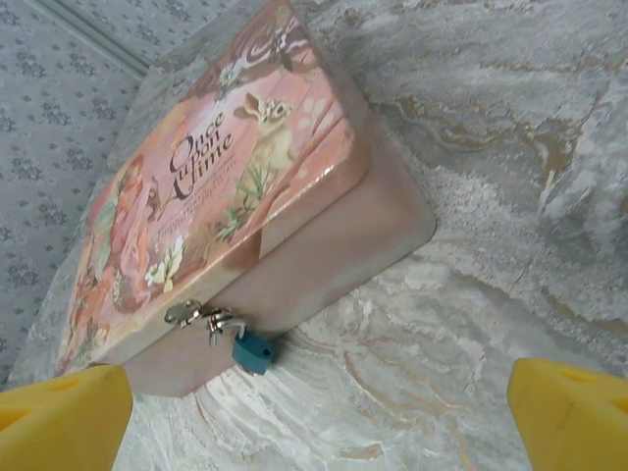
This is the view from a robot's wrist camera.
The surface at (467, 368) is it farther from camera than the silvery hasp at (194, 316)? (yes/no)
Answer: No
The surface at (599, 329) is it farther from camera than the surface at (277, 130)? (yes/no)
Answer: No
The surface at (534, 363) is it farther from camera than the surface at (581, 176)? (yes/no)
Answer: No
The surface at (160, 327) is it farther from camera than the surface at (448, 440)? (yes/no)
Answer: Yes
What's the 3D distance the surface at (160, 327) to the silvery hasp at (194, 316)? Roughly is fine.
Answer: 0.02 metres or so.
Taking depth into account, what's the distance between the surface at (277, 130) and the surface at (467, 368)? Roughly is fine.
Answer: The distance is about 0.14 metres.
